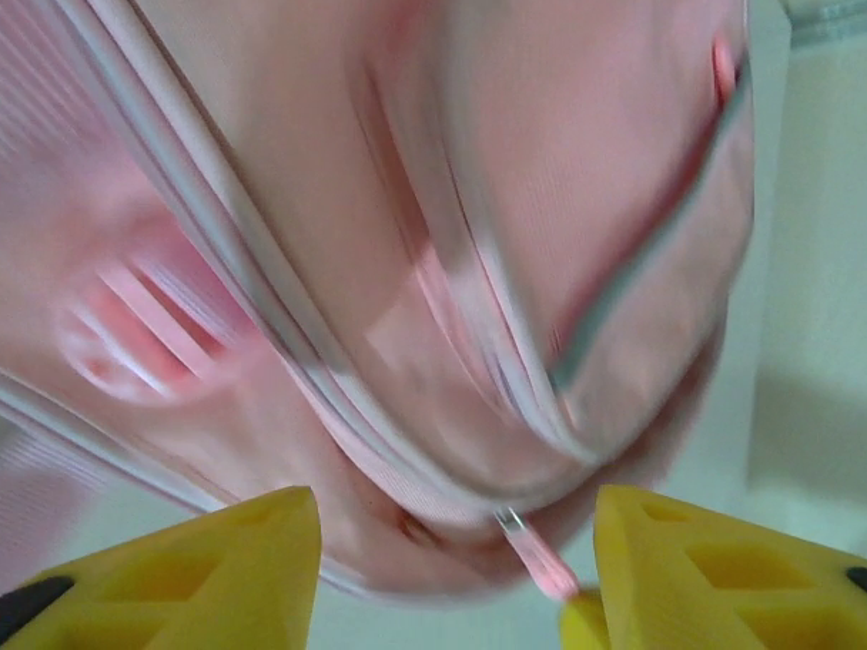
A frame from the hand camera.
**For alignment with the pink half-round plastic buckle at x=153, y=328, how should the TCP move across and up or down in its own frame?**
left: 2.4 inches, up: 0.7 inches

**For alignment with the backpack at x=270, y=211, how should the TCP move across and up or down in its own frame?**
left: 1.3 inches, up: 1.7 inches

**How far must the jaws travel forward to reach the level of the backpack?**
1.1 inches

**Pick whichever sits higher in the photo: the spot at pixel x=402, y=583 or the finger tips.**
the finger tips

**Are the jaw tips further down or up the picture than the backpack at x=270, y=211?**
down

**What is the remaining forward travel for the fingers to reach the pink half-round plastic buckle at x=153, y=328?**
1.2 inches

